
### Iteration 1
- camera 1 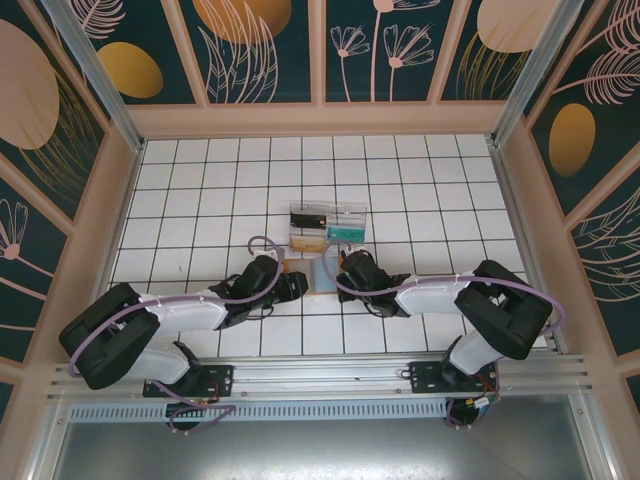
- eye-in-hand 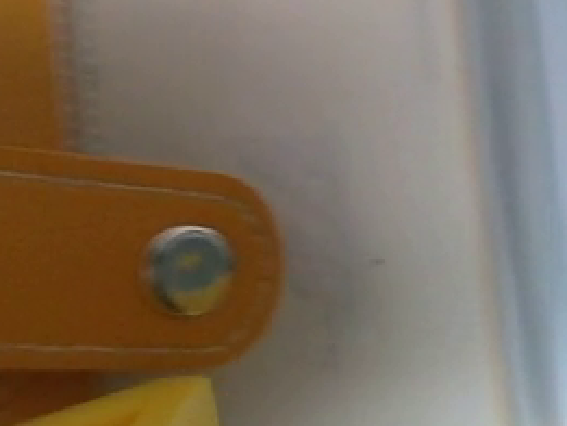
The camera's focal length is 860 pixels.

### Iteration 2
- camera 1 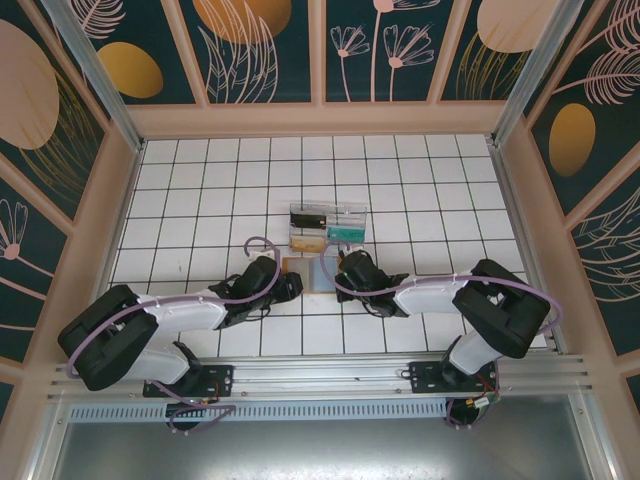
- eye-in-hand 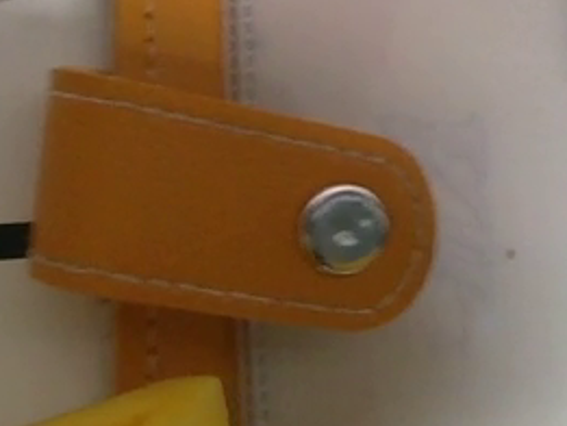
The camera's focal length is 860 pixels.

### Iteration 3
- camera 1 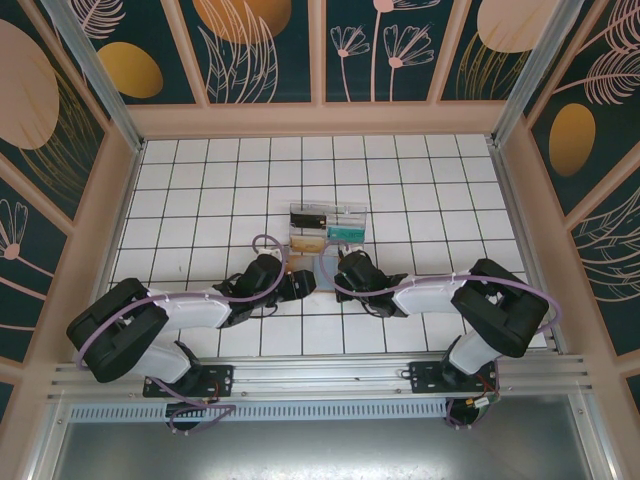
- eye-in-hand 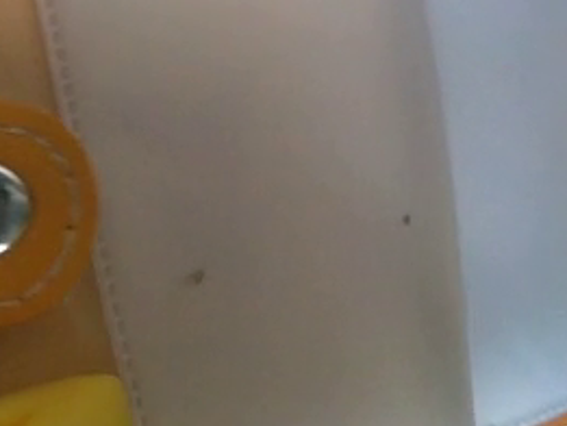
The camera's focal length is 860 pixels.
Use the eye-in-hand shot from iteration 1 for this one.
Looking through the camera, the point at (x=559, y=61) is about 131 millimetres away.
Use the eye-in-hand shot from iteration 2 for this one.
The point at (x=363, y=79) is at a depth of 109 millimetres.
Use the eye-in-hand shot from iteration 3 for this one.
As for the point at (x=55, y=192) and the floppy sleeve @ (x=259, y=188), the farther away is the floppy sleeve @ (x=259, y=188).
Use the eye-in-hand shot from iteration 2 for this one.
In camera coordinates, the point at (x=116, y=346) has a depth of 103 millimetres.
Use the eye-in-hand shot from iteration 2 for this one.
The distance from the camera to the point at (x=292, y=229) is 95 millimetres.
